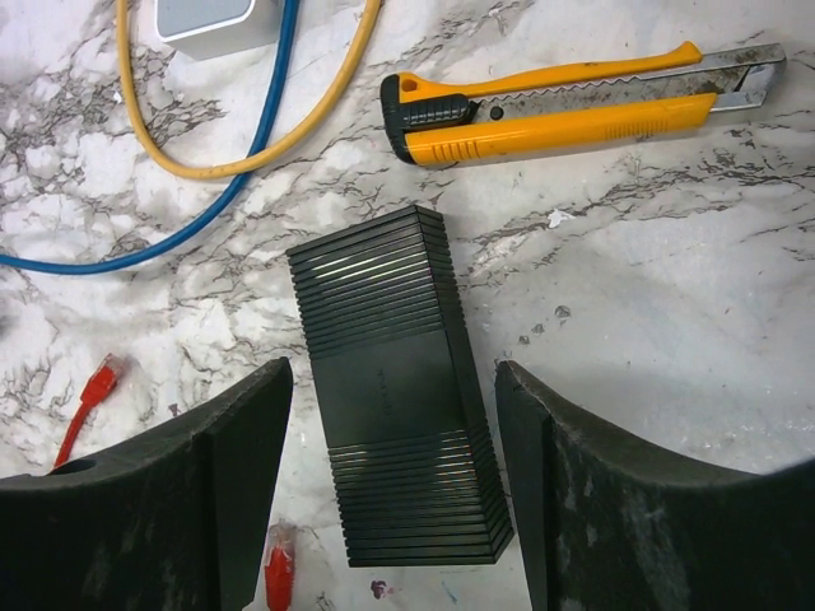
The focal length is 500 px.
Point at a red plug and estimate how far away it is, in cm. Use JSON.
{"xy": [108, 374], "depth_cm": 30.7}
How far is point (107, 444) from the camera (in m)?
0.315
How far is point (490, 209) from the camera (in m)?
0.210
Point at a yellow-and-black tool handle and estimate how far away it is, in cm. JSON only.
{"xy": [428, 115], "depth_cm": 20.0}
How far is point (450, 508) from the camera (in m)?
0.190
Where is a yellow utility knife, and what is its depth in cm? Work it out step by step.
Location: (590, 102)
Endpoints: (384, 122), (774, 80)
Size in pixels = sqrt((774 - 384)^2 + (122 - 80)^2) = 392 px
Actual size ≈ 13.9 cm
Depth = focal length * actual size / size in pixels = 500 * 13.9 / 392 = 17.7 cm
